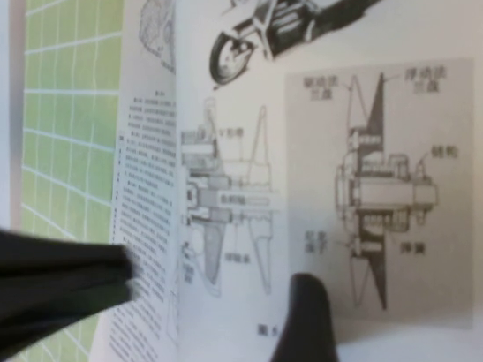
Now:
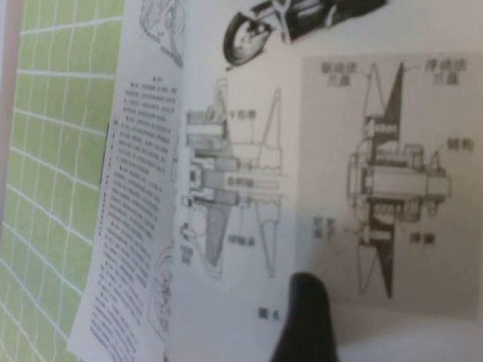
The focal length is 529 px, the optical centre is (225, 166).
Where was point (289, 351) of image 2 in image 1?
on the gripper
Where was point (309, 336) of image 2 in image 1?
on the gripper
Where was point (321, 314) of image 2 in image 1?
on the gripper
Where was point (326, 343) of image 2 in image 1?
on the gripper
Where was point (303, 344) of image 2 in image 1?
on the gripper
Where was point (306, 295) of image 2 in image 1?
on the gripper
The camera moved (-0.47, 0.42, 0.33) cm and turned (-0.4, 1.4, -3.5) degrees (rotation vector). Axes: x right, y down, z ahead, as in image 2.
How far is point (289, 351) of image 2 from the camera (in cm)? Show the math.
Same point in image 1: it moves with the camera, so can't triangulate
Depth by eye ≈ 8.6 cm
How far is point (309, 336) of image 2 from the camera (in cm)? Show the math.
Same point in image 1: it moves with the camera, so can't triangulate
Depth by eye ≈ 8.9 cm
